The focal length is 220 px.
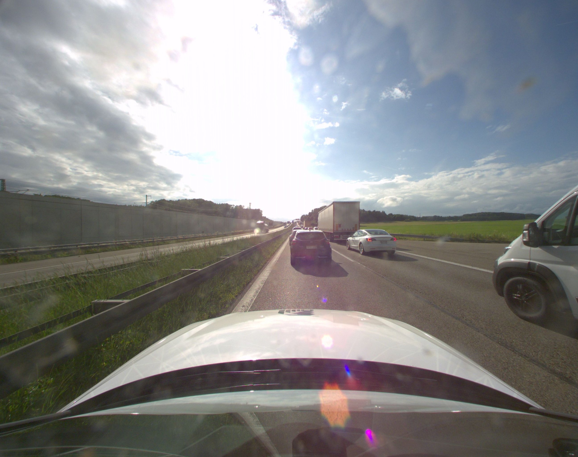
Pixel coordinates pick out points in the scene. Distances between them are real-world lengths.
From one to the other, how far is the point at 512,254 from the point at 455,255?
8976mm

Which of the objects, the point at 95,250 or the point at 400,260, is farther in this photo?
the point at 95,250

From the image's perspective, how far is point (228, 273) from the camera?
589 cm

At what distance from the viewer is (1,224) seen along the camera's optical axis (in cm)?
1818

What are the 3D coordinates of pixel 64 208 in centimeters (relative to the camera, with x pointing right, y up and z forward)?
(-2461, 195, 2329)

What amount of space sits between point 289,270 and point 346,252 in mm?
6242

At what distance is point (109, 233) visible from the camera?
94.2 ft

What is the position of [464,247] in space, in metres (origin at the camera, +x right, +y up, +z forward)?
(12.23, -1.43, 15.40)

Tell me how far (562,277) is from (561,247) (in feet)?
1.37

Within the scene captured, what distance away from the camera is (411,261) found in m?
9.32

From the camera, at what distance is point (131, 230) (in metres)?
32.6

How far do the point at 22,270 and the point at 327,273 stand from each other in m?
15.3

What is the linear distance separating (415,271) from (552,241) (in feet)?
13.9

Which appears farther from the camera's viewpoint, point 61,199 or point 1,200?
point 61,199

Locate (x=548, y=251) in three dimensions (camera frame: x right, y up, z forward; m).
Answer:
(3.73, -0.35, 3.16)

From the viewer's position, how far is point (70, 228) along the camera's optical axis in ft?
77.8

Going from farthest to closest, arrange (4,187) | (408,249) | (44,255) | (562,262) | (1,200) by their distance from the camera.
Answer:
(4,187), (1,200), (44,255), (408,249), (562,262)

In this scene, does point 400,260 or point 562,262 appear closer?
point 562,262

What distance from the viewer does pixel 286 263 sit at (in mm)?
9306

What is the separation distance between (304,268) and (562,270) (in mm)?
6232

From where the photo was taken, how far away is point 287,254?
1254cm

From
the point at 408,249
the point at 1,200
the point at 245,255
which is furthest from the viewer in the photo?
the point at 1,200

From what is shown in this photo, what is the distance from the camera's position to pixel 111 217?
2919 cm
